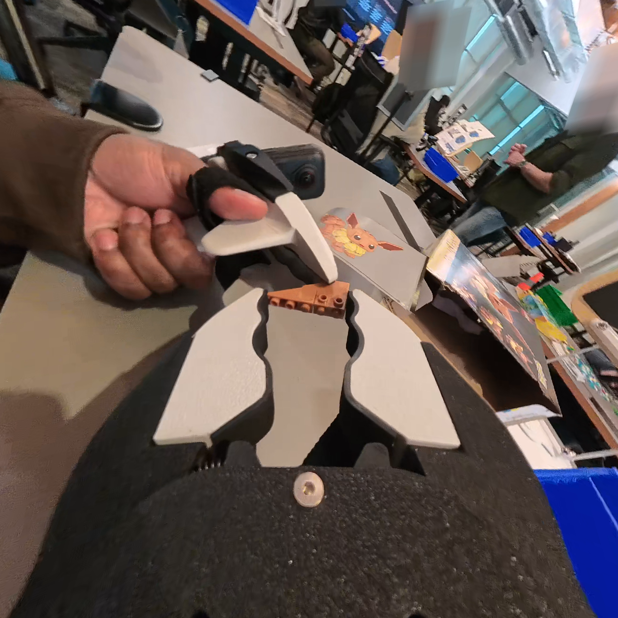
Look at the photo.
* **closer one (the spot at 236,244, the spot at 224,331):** The spot at 224,331
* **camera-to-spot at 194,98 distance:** 40.7 cm
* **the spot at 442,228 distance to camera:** 407.9 cm
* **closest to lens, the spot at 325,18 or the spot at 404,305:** The spot at 404,305
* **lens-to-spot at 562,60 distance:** 461.7 cm
